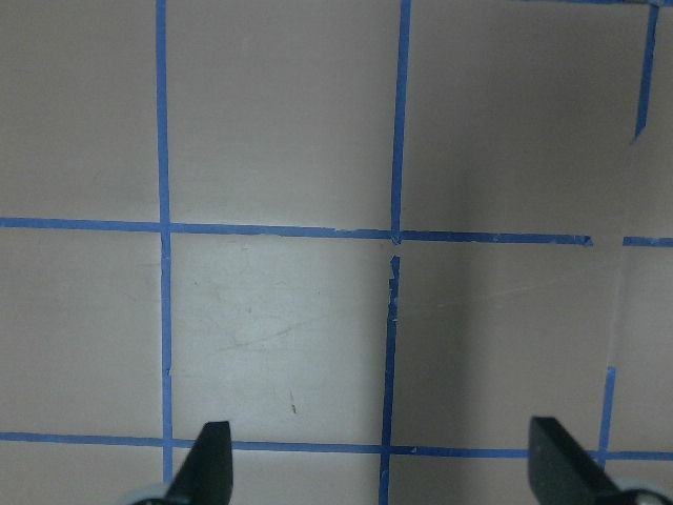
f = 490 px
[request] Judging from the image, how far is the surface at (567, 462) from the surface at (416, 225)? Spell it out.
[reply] three hundred ninety-four millimetres
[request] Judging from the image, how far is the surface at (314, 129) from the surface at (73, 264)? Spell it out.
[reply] two hundred eighty-nine millimetres
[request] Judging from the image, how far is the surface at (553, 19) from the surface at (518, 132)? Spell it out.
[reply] one hundred eleven millimetres
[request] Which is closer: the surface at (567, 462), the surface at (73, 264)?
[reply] the surface at (567, 462)
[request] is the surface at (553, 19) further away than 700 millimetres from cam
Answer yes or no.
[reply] no
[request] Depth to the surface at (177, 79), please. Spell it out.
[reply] four hundred eighty-four millimetres
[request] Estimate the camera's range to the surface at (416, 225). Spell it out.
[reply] five hundred four millimetres
